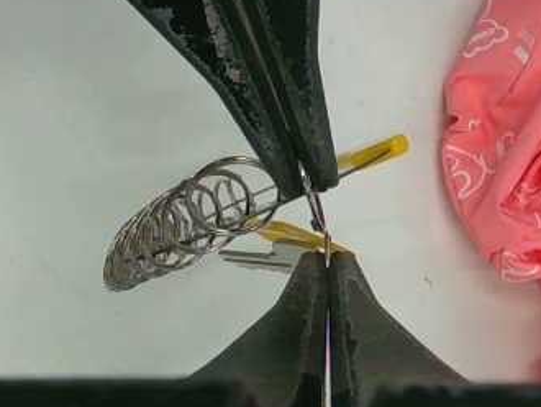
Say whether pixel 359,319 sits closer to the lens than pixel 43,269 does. yes
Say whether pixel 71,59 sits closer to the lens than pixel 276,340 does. no
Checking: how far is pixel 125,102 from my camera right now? 34.3 centimeters or so.
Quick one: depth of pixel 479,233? Around 38.2 centimeters.
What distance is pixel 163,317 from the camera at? 34.0 centimeters or so.
